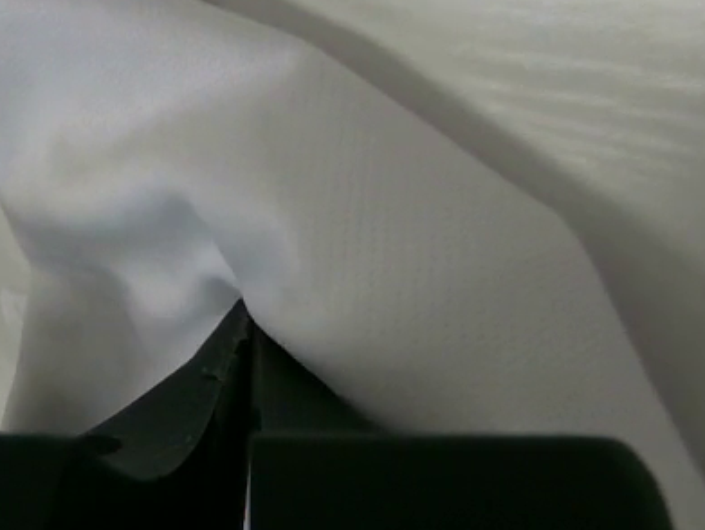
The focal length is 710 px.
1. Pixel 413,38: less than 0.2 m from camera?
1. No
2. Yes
2.
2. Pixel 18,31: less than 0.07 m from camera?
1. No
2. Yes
1.
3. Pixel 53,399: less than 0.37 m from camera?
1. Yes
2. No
1.
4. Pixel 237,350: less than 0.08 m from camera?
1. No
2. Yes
1.
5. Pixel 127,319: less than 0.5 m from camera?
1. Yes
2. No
1.
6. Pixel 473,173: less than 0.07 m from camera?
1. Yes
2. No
2.
